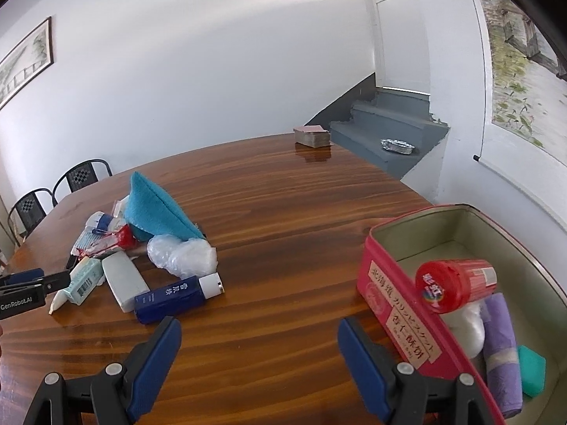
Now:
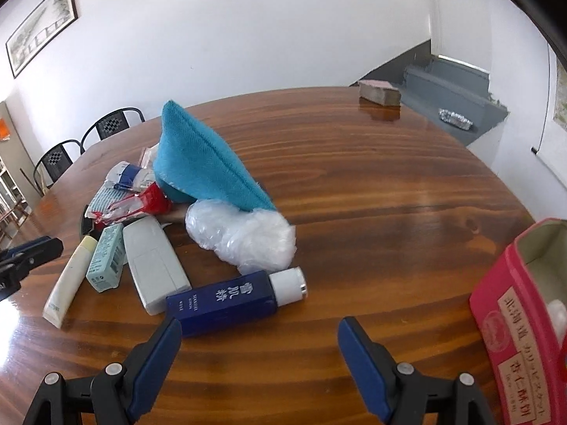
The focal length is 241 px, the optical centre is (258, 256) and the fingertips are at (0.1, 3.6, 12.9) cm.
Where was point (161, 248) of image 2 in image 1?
[130, 269]
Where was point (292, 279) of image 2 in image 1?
[213, 280]
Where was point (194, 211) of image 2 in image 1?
[152, 242]
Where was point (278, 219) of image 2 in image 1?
[204, 243]
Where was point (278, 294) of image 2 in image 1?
[204, 289]
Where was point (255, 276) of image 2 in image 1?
[190, 279]
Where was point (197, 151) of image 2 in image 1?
[152, 202]
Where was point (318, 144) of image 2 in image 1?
[248, 190]
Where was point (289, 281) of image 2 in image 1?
[211, 281]
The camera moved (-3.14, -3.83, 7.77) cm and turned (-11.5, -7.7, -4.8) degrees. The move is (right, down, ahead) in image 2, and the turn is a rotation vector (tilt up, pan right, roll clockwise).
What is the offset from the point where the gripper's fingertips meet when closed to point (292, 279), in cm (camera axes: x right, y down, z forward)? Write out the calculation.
Match in image 1: (213, 280)
Lens distortion: small
With the camera's turn undone = (213, 280) rotated by (11.5, 7.7, 4.8) degrees = (246, 229)
Parallax in y = 229 − 279 = -50 px
Pixels from centre = 229 − 256 = -27 px
Depth = (focal length × move down − pixels from centre × move ahead) / parallax = (241 × (-3.83) − (-27) × 7.77) / (-50) = (-923.03 − (-209.79)) / (-50) = -713.24 / (-50) = 14.3 cm
Right of the camera = (x − centre x) × depth / focal length = (292 − 258) × 14.3 / 241 = 2.0 cm
Down from the camera = (y − centre y) × depth / focal length = (279 − 256) × 14.3 / 241 = 1.4 cm
From the fingertips = (right, down, depth) − fingertips = (2.0, 1.4, 14.3) − (0.1, 3.6, 12.9) = (1.9, -2.2, 1.4) cm
Would closing now pinch that exact spot? no
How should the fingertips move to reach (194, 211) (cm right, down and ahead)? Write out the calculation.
Match in image 1: (152, 242)
Lens distortion: small
With the camera's turn undone = (152, 242) rotated by (11.5, 7.7, 4.8) degrees = (189, 187)
Parallax in y = 187 − 211 = -24 px
Pixels from centre = 187 − 256 = -69 px
Depth = (focal length × move down − pixels from centre × move ahead) / parallax = (241 × (-3.83) − (-69) × 7.77) / (-24) = (-923.03 − (-536.13)) / (-24) = -386.9 / (-24) = 16.1 cm
Right of the camera ≈ -4.4 cm
Down from the camera ≈ -3.1 cm
From the fingertips = (right, down, depth) − fingertips = (-4.4, -3.1, 16.1) − (0.1, 3.6, 12.9) = (-4.5, -6.7, 3.2) cm
Would closing now pinch that exact spot? no
